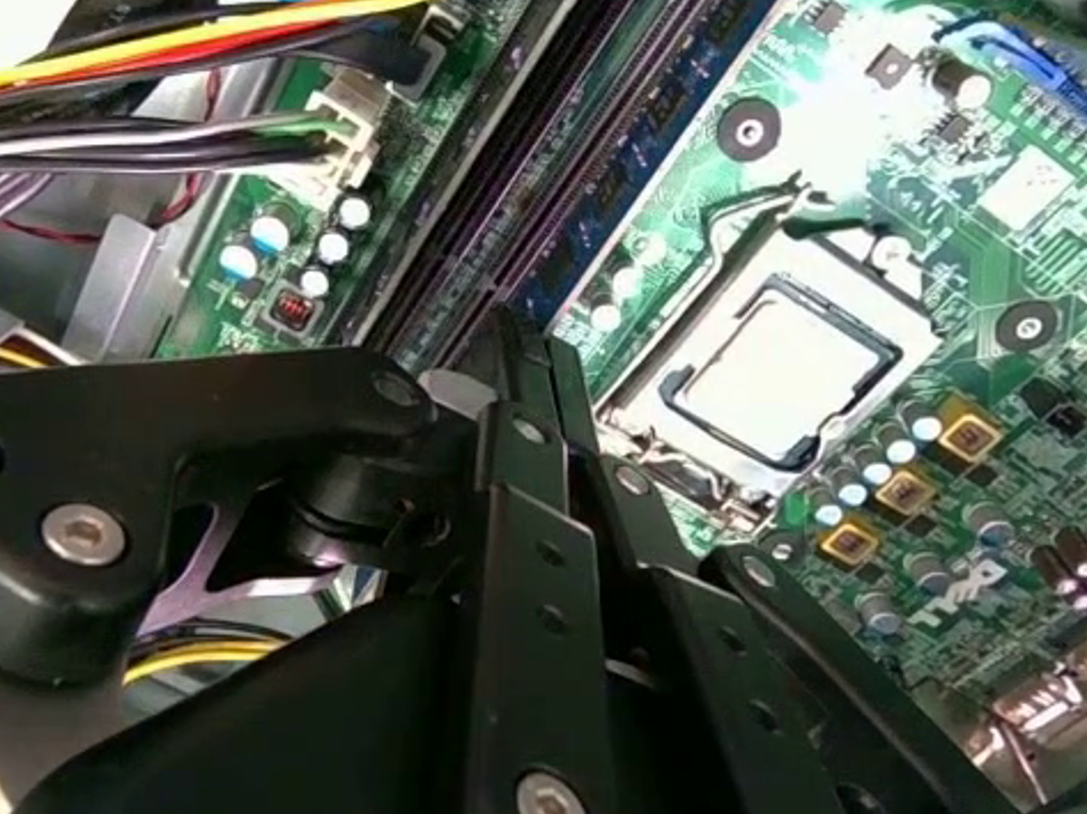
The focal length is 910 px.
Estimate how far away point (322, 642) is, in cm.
8.1
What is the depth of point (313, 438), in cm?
10.5
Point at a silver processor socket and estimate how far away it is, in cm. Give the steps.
Pixel: (807, 325)
Edge pixels: (681, 461), (887, 238)
Size in the image = sqrt((887 - 681)**2 + (461 - 238)**2) = 304 px
Actual size ~ 6.4 cm
Depth = focal length * actual size / size in the image = 910 * 6.4 / 304 = 19.2 cm
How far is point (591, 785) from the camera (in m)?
0.07
